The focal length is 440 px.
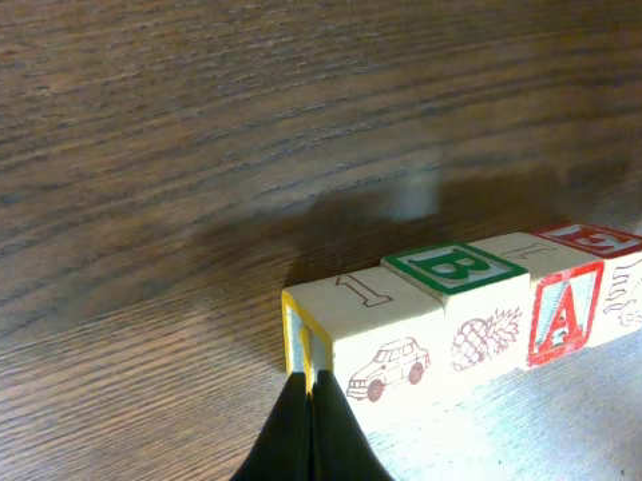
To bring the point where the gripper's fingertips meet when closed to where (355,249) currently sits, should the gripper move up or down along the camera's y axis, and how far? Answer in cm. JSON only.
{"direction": "up", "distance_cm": 3.1}

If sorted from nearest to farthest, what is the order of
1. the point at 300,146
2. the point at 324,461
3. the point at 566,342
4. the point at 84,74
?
the point at 324,461
the point at 84,74
the point at 300,146
the point at 566,342

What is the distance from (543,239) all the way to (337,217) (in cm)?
7.4

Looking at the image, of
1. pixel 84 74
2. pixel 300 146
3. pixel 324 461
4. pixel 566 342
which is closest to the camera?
pixel 324 461

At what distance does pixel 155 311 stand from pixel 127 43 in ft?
0.193

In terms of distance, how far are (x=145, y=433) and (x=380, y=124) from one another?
3.98 inches

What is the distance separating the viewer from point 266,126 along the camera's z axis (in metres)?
0.102

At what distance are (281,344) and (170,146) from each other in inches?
2.39

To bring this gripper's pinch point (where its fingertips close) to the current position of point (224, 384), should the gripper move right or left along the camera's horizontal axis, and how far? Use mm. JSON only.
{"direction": "left", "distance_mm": 24}

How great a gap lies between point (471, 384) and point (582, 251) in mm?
56

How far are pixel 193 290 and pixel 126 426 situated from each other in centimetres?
3.9

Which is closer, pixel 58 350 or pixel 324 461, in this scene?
pixel 324 461

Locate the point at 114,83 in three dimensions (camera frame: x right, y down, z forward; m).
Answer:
(-0.041, -0.031, 0.086)

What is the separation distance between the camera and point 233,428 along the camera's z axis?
122 mm

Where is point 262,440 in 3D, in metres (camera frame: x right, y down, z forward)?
(-0.009, 0.031, 0.066)

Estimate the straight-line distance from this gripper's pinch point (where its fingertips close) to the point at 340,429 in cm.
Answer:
2.7

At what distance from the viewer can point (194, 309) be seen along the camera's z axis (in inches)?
4.21

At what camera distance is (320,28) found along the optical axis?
0.101m

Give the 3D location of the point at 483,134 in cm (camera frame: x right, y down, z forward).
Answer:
(4.9, -3.2, 13.2)

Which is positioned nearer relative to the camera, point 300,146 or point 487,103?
point 300,146

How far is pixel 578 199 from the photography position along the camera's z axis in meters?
0.162

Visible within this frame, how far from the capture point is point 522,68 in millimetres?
132

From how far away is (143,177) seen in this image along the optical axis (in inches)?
3.67

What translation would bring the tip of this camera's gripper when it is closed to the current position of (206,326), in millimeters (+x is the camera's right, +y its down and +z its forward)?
(-27, -12, 14)

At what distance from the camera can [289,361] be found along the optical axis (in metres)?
0.121

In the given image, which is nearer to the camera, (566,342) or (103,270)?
(103,270)

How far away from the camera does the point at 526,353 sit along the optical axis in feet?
0.398
